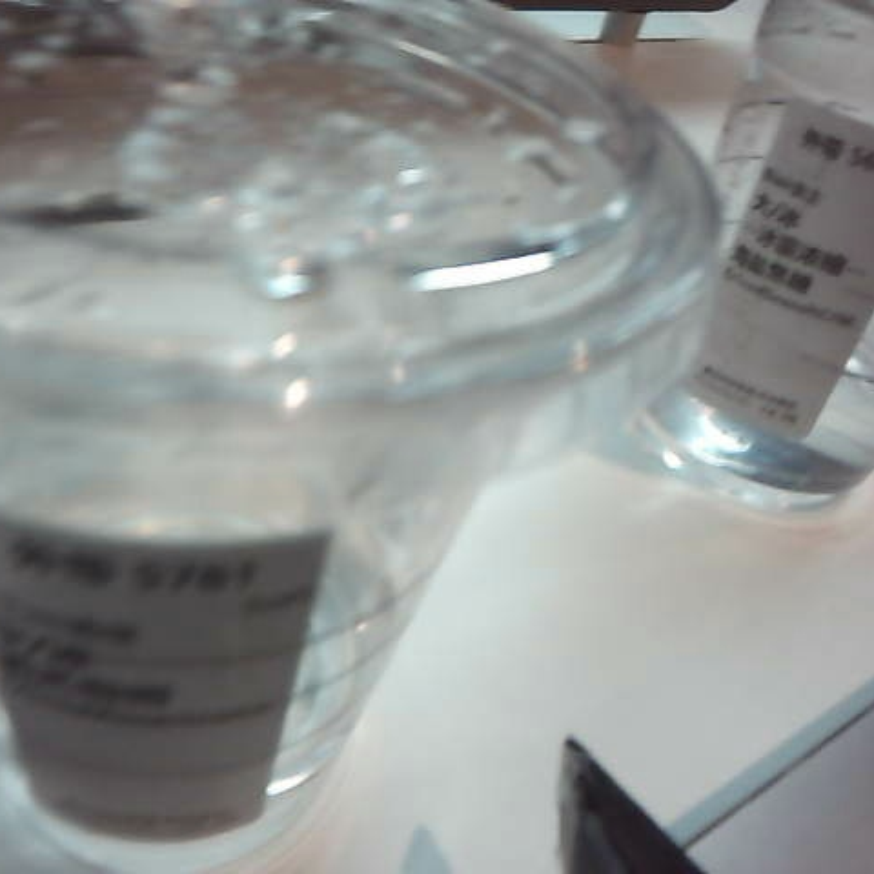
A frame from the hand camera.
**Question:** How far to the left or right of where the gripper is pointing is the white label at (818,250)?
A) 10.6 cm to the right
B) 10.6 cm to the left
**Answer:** A

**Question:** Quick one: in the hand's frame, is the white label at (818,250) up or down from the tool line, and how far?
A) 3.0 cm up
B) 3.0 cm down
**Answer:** A

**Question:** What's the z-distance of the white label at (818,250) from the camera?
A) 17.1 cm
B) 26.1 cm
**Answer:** A

